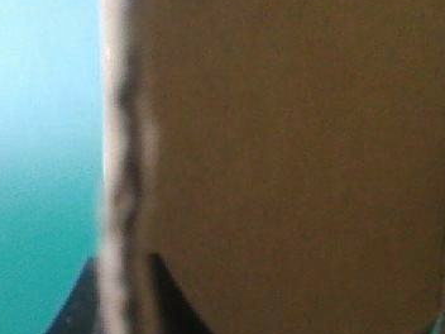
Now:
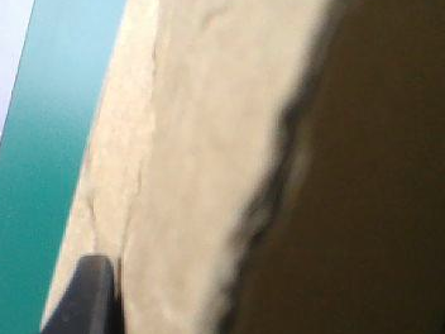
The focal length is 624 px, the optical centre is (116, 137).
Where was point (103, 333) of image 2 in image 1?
on the gripper
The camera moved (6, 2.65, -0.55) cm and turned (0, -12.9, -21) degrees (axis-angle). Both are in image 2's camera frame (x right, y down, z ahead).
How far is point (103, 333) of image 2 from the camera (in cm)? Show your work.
Match in image 1: it moves with the camera, so can't triangulate
Depth by eye ≈ 8.8 cm
